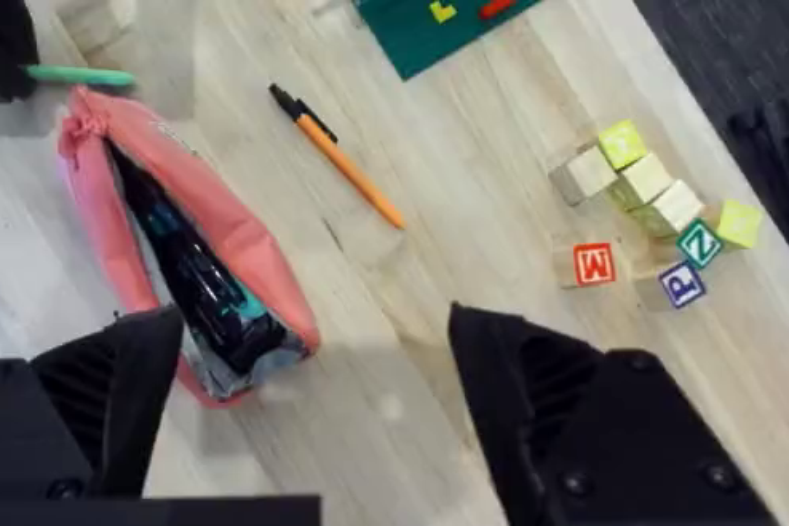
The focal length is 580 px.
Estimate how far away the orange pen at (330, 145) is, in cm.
43.9
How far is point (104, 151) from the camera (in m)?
0.349
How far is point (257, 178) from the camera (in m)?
0.443
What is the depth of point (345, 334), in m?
0.440
